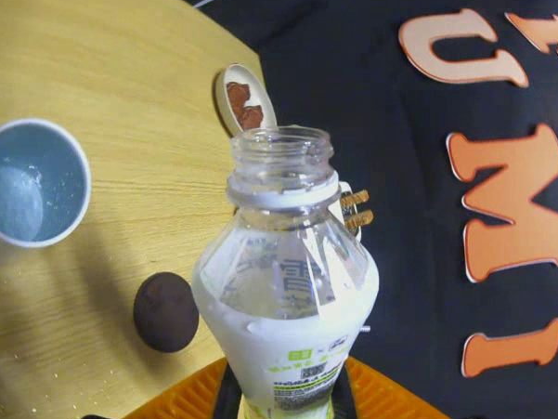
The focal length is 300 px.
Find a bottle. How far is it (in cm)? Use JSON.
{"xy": [286, 279], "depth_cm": 7.9}
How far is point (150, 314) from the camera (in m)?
0.297
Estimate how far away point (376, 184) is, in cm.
64.6
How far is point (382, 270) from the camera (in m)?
0.653
